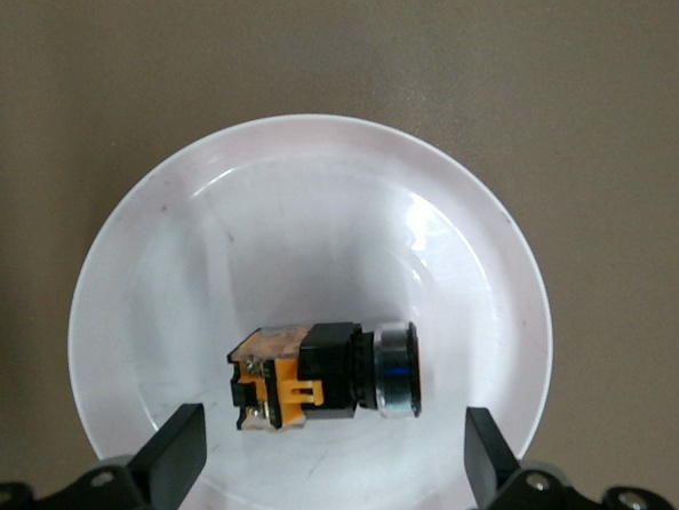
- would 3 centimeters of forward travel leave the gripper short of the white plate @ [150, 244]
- Nope.
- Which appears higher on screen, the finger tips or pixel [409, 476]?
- In the 2D image, the finger tips appear higher than pixel [409, 476].
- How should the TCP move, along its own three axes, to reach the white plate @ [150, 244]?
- Go 7.5 centimeters to the left, 6.3 centimeters up and 1.9 centimeters forward.
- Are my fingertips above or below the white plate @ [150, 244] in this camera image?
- The fingertips appear below the white plate @ [150, 244] in the camera image.
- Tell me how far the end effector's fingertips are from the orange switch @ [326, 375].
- The gap is 2.2 centimeters.
